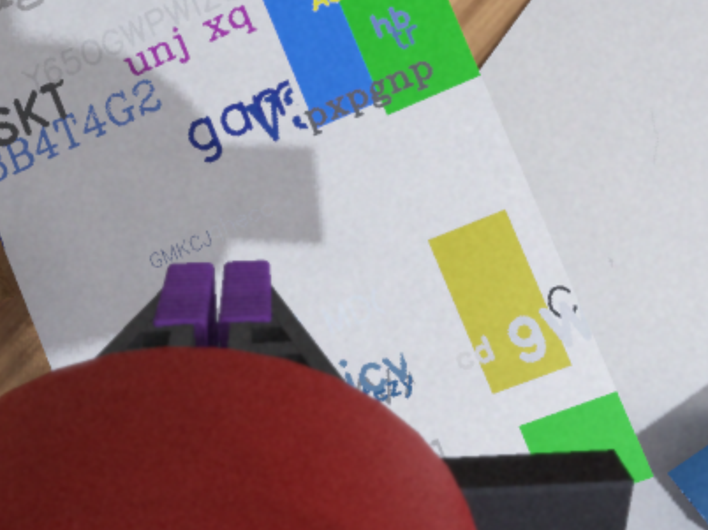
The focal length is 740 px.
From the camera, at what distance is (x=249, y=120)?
0.201 metres

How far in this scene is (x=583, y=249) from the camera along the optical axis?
218mm

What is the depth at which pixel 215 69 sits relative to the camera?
20.0 centimetres

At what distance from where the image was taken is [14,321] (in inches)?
9.28

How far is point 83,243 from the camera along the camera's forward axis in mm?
209

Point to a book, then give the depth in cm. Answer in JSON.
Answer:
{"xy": [263, 118], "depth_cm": 20.1}

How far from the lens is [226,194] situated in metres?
0.204
